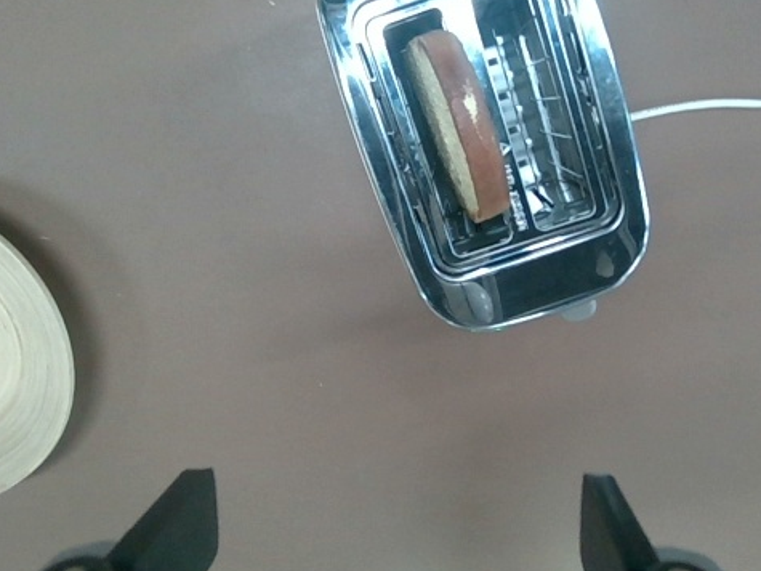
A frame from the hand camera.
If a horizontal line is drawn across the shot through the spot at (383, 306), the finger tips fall below it.
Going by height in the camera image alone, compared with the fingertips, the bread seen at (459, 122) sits higher.
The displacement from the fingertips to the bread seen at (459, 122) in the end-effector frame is 1.9 cm to the right, 11.1 cm up and 15.6 cm forward.
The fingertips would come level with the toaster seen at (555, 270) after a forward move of 21.6 cm.
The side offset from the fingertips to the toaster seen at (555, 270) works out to 7.9 cm to the right.
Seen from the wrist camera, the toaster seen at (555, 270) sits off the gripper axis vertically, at 3.0 cm up.
